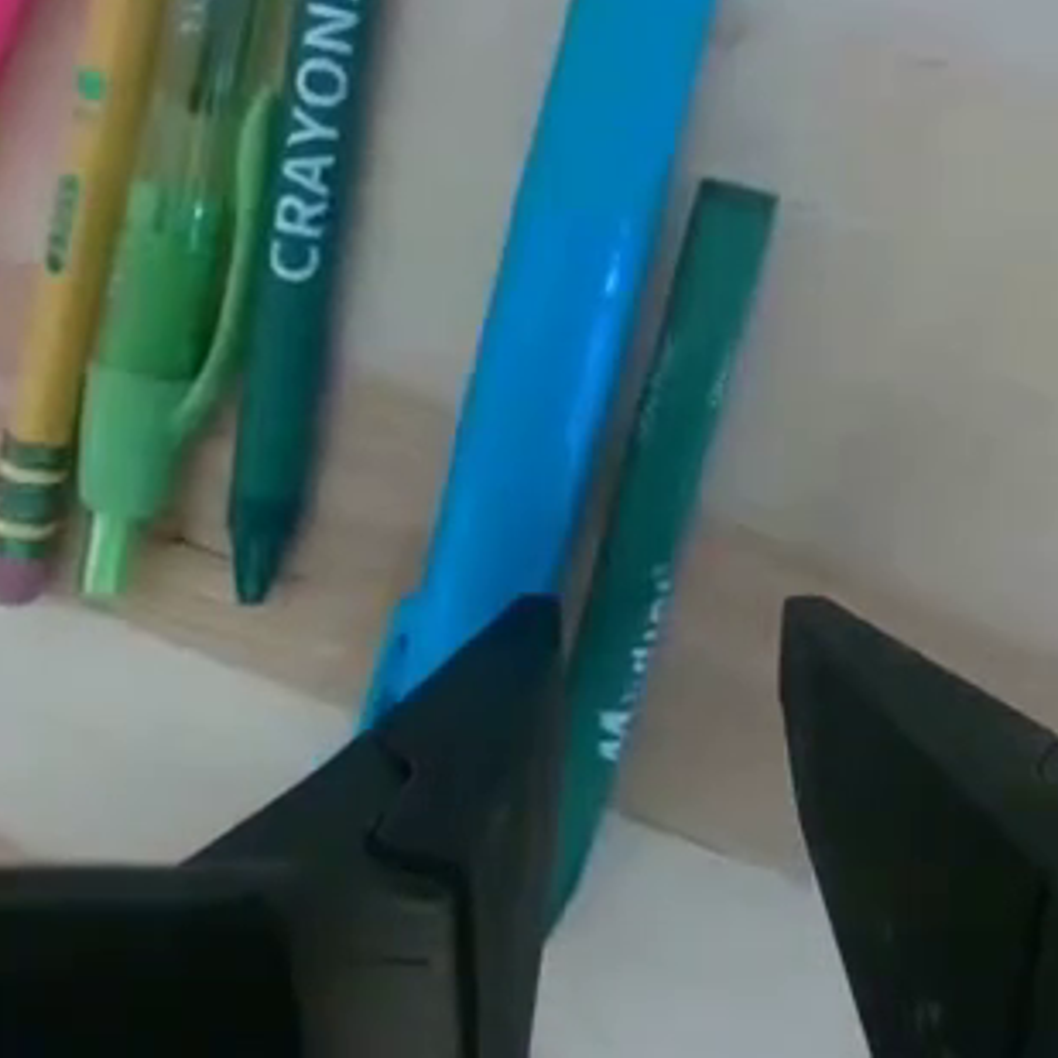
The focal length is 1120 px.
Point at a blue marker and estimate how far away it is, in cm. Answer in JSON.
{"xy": [552, 285], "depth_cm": 10.8}
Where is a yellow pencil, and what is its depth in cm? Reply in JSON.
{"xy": [29, 498], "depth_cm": 12.7}
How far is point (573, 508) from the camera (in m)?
0.11
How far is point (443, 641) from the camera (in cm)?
11.8
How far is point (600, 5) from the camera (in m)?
0.10
